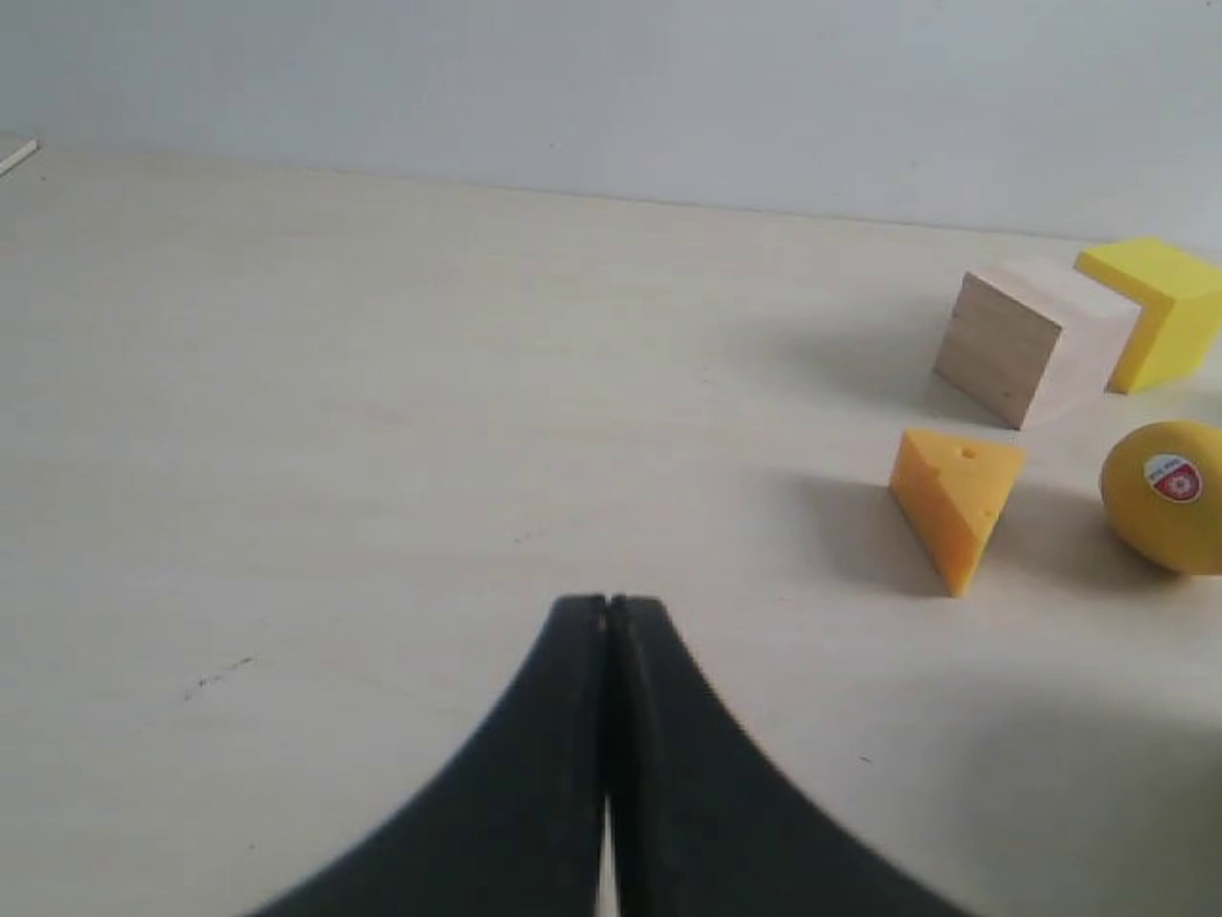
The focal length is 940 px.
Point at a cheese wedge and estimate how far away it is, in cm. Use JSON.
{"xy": [953, 501], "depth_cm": 35.8}
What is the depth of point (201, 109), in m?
0.63
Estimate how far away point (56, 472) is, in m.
0.38
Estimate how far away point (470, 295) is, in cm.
52.9
